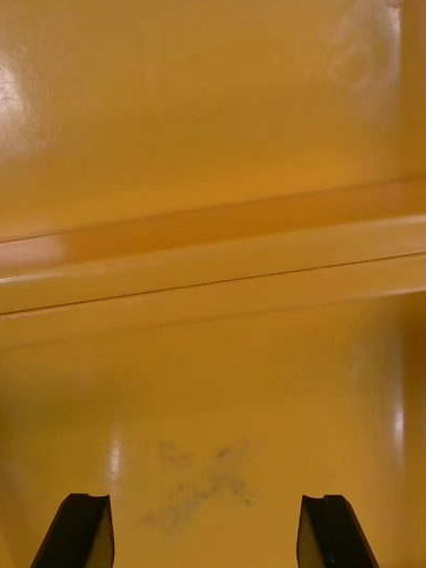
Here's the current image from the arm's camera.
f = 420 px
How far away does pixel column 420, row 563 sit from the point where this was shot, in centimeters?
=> 28.9
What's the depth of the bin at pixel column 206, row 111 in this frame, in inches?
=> 7.9
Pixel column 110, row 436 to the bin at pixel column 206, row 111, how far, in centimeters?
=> 19.2
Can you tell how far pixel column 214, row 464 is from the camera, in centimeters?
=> 26.1
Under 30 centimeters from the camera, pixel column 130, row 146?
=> yes
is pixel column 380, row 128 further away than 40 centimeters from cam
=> no
